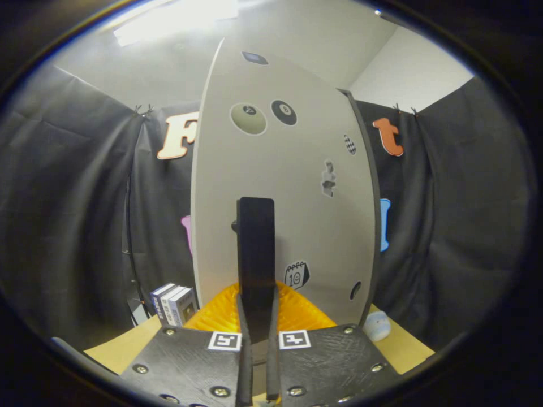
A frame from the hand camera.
Q1. How much distance separates the camera from the spot at pixel (141, 328)? (in cm)
A1. 22.2 centimetres

Q2. Compare the spot at pixel (307, 311) with the spot at pixel (160, 206): which one is closer to the camera?
A2. The spot at pixel (307, 311)

Q3. Estimate the camera's range to the spot at pixel (164, 204). (in cm)
A3. 53.2 centimetres

Q4. how far is it the spot at pixel (160, 206) to the spot at pixel (164, 204)
(in cm)
A4. 1.4 centimetres

Q5. How much distance separates the camera from the spot at pixel (149, 189)? (in cm)
A5. 52.6 centimetres

Q6. Find the depth of the spot at pixel (176, 198). (in cm)
A6. 54.0 centimetres

